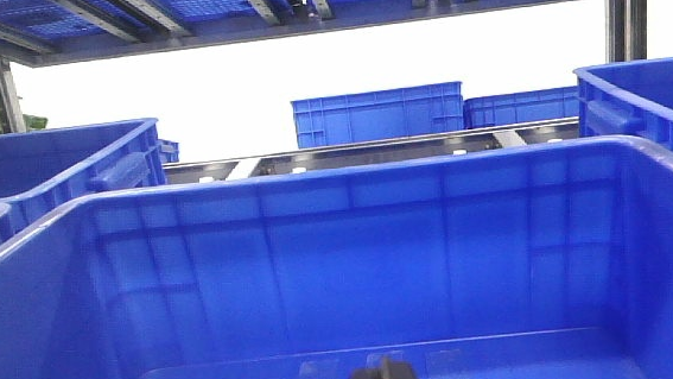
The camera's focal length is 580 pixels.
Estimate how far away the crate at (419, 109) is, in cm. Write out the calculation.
Actual span ~ 37.7 cm
Opposite edges: (296, 125), (462, 105)
Apparent span = sqrt((462 - 296)**2 + (125 - 105)**2) = 167 px
Distance = focal length * actual span / apparent span = 580 * 37.7 / 167 = 130.9 cm
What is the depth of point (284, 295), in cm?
46.0
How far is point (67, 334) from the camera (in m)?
0.40
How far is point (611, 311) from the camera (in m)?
0.45
